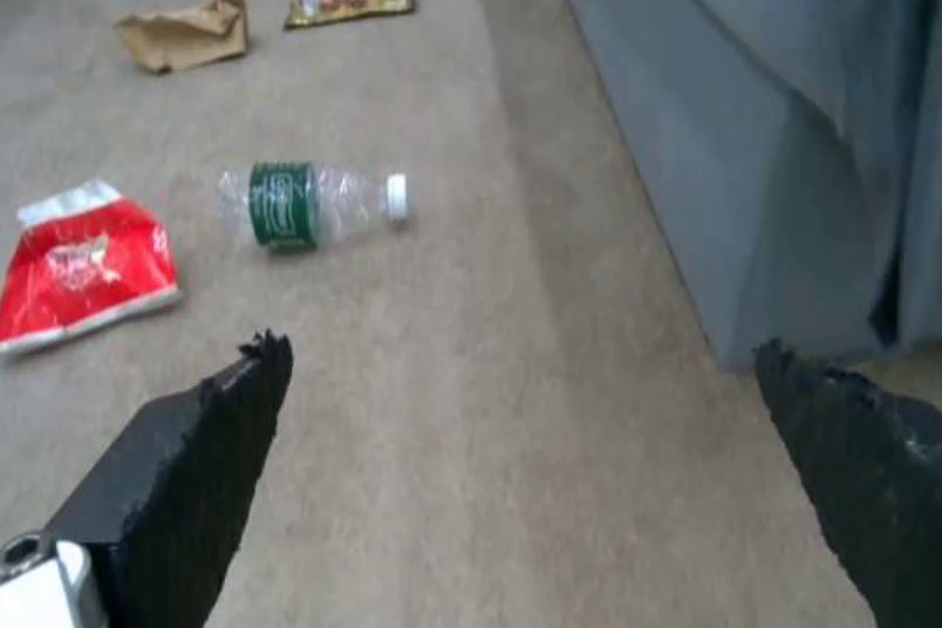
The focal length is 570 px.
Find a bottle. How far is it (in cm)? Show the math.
Position in the image: (285, 206)
Endpoints: (222, 206), (407, 206)
Size in pixels = 407 - 222 = 185 px
Physical size ~ 17.5 cm
Distance from the camera = focal length * physical size / size in pixels = 570 * 17.5 / 185 = 53.9 cm
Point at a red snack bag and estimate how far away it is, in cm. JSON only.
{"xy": [89, 265], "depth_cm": 52.7}
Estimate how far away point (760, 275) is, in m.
0.381
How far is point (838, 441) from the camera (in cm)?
9.9
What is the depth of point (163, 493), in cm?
7.1
